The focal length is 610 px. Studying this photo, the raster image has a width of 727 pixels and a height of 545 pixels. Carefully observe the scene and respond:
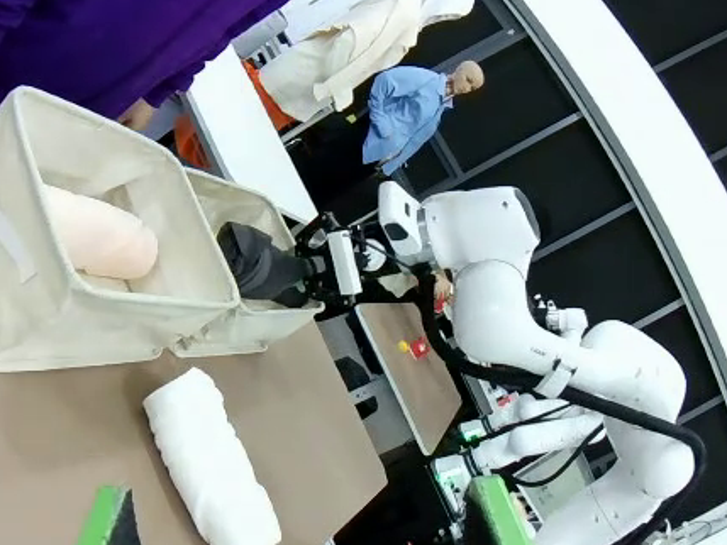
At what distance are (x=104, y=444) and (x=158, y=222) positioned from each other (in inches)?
11.12

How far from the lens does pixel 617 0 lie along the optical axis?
4119mm

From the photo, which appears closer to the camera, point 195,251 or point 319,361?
point 195,251

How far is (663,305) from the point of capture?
3.98 m

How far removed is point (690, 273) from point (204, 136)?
3618 millimetres

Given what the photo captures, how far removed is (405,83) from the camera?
10.157ft

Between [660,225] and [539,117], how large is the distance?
117.4 cm

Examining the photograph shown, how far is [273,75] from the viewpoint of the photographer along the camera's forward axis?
2.20m

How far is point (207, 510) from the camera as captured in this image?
57.2 centimetres

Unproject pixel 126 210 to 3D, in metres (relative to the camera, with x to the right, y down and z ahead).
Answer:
(-0.288, -0.080, 0.712)

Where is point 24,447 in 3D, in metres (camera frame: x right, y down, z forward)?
(-0.284, 0.145, 0.447)

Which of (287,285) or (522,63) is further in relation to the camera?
(522,63)

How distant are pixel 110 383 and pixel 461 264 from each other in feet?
1.44

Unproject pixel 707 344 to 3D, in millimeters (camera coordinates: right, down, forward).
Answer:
(2430, 447, 3844)

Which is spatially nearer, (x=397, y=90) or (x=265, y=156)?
(x=265, y=156)

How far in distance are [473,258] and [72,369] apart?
481mm

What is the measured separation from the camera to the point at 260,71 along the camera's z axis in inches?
88.30

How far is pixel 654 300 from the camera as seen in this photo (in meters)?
4.01

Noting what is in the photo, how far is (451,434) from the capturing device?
8.108 feet

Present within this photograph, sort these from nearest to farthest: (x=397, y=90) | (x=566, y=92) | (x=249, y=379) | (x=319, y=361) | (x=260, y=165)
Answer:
1. (x=249, y=379)
2. (x=319, y=361)
3. (x=260, y=165)
4. (x=397, y=90)
5. (x=566, y=92)

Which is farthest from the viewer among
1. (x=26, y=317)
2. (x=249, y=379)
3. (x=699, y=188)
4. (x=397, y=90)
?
(x=699, y=188)

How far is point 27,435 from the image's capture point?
45.9 centimetres

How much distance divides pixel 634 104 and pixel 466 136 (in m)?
1.29
